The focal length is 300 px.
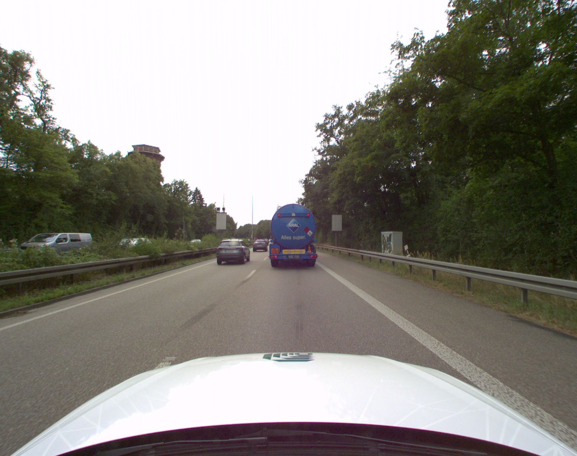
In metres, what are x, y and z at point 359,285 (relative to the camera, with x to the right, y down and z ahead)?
(2.21, 1.80, 9.55)

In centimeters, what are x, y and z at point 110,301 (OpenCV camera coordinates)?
(-439, 180, 736)

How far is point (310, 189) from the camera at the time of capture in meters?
46.8

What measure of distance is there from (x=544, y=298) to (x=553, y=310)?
126 cm

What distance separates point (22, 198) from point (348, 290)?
1228 inches

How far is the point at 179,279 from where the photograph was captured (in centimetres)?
1183

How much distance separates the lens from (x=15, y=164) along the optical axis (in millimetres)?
26624

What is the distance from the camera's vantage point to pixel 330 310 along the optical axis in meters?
6.30

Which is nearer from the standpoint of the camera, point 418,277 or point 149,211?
point 418,277

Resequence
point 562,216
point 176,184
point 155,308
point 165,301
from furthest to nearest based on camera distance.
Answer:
point 176,184, point 562,216, point 165,301, point 155,308

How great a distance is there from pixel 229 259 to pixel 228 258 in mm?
90

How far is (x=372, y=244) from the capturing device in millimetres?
29713

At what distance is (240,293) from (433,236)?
13555 millimetres

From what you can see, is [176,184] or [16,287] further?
[176,184]

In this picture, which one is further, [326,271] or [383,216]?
[383,216]

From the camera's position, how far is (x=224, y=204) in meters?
38.6

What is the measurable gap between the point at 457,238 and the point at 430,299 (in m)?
8.99

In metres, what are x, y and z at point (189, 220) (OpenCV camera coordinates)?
(-22.65, -1.71, 69.17)

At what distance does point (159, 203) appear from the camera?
5361 centimetres

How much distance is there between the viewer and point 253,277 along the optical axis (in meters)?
12.1

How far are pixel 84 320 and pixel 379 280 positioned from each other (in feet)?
28.6

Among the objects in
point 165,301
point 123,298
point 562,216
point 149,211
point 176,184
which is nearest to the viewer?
point 165,301

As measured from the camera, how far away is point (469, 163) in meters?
12.0
